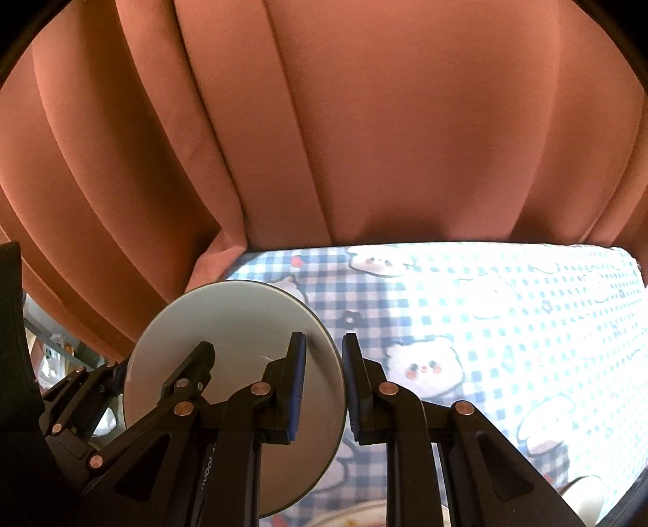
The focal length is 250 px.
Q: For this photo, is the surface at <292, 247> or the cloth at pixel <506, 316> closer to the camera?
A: the cloth at pixel <506, 316>
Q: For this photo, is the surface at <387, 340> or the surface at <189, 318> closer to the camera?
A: the surface at <189, 318>
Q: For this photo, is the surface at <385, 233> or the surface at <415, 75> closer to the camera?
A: the surface at <415, 75>
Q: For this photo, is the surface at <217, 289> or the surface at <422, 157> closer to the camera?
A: the surface at <217, 289>
